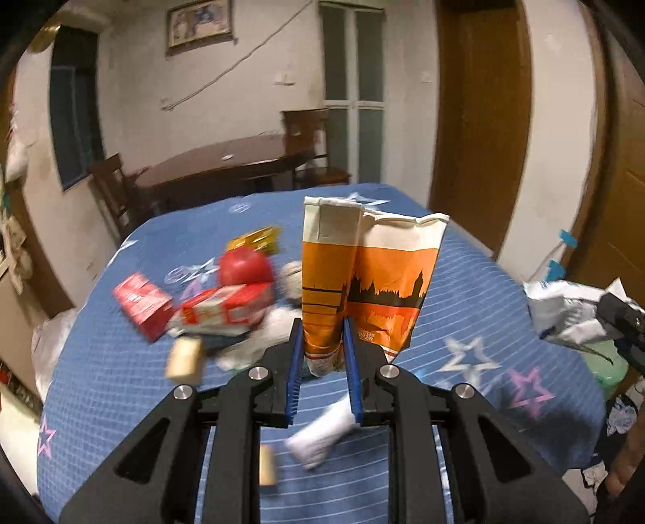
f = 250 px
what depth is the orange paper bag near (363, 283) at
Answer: Roughly 0.119 metres
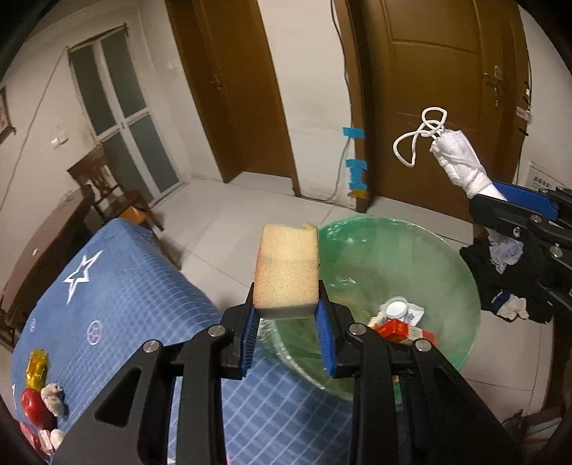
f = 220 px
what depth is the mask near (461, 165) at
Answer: Roughly 0.105 metres
